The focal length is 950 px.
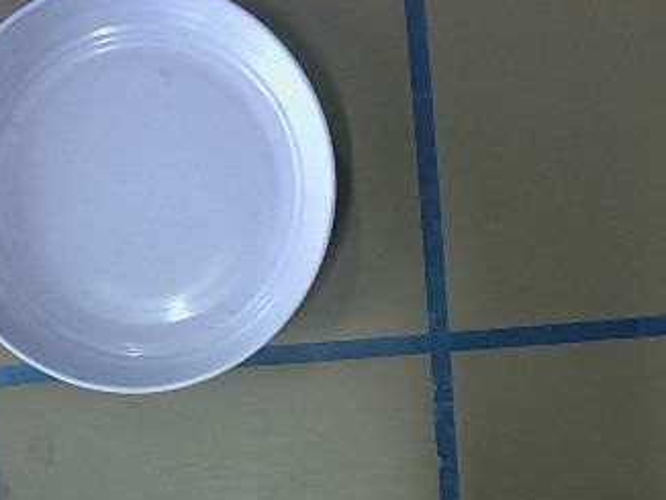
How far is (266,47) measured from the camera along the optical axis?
1.510 ft

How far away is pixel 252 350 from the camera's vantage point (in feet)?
1.469

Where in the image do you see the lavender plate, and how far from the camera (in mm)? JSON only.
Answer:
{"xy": [135, 178], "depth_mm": 479}

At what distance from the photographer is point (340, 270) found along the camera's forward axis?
0.474 meters

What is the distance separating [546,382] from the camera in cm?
46.5

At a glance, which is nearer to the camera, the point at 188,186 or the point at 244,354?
the point at 244,354

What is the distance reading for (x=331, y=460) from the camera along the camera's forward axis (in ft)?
1.549

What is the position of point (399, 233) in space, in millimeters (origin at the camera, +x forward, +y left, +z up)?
(472, -33, 8)

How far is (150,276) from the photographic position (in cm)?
47.8

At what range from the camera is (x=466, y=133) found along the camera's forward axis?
18.52 inches

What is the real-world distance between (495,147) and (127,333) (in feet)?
0.672

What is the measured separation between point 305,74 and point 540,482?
0.768 feet

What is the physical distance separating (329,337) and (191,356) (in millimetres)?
70

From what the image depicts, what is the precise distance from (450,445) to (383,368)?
5.2cm

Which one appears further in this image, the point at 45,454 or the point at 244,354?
the point at 45,454

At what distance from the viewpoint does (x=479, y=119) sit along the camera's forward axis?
18.51 inches

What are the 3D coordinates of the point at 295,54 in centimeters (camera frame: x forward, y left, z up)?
(47.7, 1.9, 9.6)
